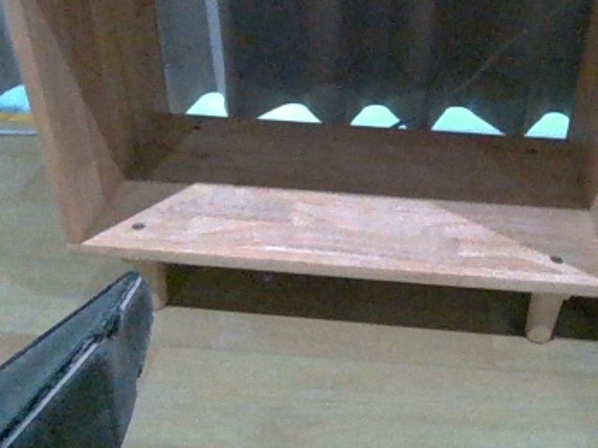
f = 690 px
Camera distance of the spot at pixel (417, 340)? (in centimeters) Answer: about 79.3 centimeters
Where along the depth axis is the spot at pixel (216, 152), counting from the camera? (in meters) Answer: about 0.888 meters
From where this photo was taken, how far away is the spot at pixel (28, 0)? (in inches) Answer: about 22.9 inches
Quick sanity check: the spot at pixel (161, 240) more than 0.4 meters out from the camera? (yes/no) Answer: yes
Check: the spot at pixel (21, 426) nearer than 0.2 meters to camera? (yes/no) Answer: yes
